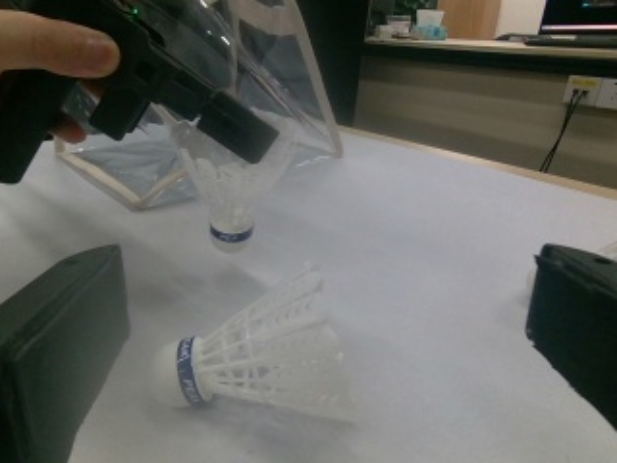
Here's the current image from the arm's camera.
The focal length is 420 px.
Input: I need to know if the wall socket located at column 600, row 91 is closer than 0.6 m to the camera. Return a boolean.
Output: false
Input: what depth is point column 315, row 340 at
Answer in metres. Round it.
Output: ~0.14 m
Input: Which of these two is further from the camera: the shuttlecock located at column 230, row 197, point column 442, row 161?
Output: point column 442, row 161
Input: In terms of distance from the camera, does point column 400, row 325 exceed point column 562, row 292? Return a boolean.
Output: true
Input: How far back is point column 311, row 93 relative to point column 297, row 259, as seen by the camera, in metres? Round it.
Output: ~0.14 m
